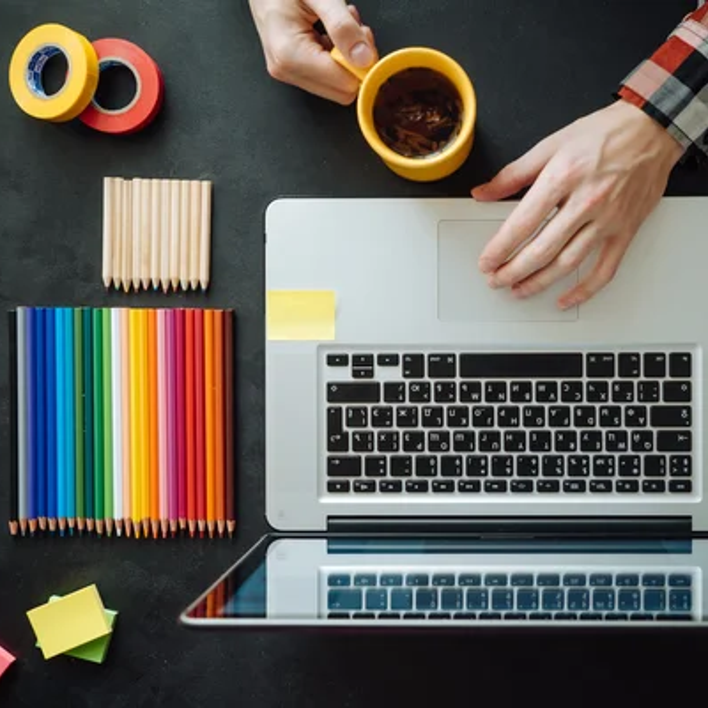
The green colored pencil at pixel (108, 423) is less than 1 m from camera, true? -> yes
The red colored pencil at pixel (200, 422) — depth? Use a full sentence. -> Seen from the camera, the red colored pencil at pixel (200, 422) lies at a depth of 0.685 m.
